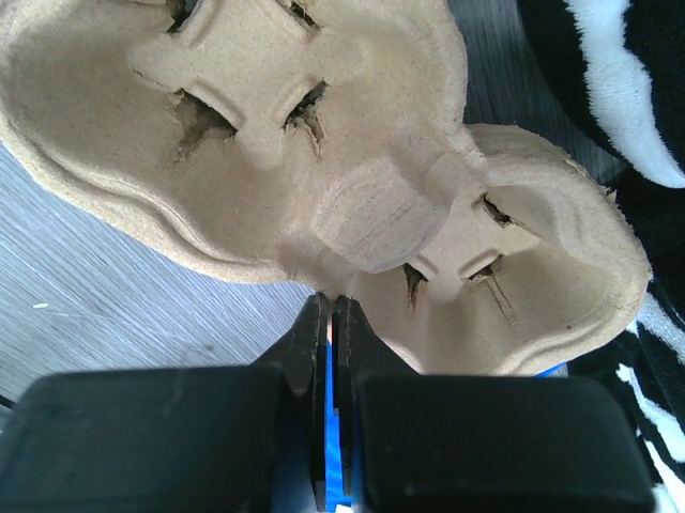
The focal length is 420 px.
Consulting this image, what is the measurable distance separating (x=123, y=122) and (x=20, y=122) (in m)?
0.025

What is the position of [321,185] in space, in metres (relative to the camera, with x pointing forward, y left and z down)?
(0.125, 0.007, -0.021)

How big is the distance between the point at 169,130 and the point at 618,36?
0.143 m

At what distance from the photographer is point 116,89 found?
12.0cm

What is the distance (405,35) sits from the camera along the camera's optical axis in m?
0.099

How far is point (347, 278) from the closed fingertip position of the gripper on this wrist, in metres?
0.012

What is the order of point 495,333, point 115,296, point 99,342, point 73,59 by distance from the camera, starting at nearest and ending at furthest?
point 73,59 < point 495,333 < point 115,296 < point 99,342

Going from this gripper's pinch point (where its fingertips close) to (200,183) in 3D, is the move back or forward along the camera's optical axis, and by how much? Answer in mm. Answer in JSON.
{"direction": "back", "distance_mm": 18}

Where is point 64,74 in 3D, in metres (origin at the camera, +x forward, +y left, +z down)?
(0.105, 0.071, -0.046)

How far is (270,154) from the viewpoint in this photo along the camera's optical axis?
148 millimetres

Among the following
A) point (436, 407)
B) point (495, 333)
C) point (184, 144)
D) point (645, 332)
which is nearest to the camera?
point (436, 407)

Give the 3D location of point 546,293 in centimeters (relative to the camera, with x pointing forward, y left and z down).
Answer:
(17.3, -8.4, 1.5)

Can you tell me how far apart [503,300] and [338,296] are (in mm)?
85

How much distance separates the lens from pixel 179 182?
0.412 feet

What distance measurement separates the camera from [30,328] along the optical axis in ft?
0.807

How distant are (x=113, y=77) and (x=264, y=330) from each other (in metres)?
0.170

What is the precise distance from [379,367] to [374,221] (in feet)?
0.176

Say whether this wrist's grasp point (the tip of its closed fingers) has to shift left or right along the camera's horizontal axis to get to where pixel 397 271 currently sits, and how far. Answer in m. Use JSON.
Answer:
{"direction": "right", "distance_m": 0.026}

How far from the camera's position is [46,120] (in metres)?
0.106

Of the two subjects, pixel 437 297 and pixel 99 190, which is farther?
pixel 437 297

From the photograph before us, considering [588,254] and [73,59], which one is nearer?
[73,59]

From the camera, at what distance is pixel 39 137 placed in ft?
0.345

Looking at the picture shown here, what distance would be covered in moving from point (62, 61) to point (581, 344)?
193 millimetres

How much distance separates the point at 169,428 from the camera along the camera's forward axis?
3.2 cm

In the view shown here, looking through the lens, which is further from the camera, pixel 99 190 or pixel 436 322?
pixel 436 322

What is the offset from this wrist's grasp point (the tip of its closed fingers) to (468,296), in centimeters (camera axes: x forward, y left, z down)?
(4.8, -6.1, 0.1)

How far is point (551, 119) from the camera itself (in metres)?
0.176
